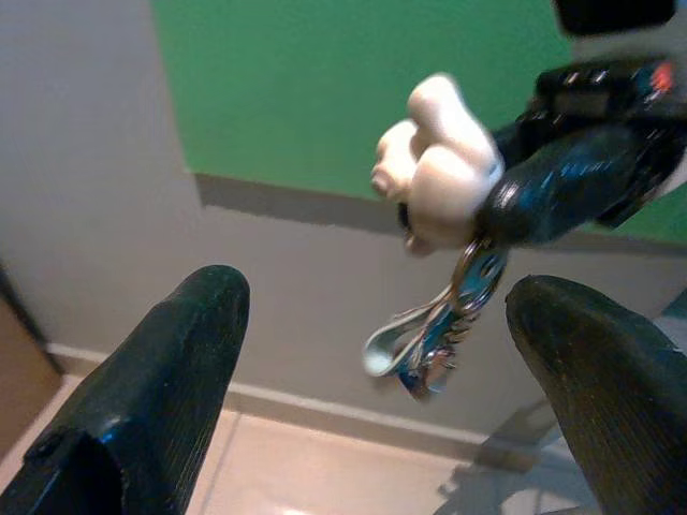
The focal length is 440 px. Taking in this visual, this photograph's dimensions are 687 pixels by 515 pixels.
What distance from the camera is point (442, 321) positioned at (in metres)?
0.140

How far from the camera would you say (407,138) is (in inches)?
5.05

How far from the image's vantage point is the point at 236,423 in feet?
2.951

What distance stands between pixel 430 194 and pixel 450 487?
2.952ft

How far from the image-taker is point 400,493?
2.762 ft

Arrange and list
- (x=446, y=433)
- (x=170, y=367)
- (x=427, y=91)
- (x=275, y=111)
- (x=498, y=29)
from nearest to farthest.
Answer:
(x=170, y=367) → (x=427, y=91) → (x=498, y=29) → (x=275, y=111) → (x=446, y=433)

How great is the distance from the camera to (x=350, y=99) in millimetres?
411

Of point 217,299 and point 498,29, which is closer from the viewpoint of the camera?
point 217,299

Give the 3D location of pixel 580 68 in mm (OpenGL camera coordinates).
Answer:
(85, 69, -156)

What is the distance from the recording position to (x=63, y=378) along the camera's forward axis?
0.922 m

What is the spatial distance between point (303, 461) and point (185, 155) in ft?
2.128

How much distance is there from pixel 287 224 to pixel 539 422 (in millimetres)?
612

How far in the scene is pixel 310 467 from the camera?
856 millimetres

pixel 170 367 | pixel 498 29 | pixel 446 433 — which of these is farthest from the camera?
pixel 446 433

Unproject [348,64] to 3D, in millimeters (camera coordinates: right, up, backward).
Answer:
(2, 174, -390)

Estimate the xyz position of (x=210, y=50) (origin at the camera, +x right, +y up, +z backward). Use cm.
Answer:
(-12.5, 19.3, -40.1)

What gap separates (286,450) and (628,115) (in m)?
0.877

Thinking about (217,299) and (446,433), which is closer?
(217,299)

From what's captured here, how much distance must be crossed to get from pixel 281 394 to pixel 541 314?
0.829 m

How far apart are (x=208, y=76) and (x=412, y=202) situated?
1.203ft

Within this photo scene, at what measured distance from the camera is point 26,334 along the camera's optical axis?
815mm

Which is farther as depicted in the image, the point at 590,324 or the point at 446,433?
the point at 446,433

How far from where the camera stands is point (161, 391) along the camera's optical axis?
0.062 m
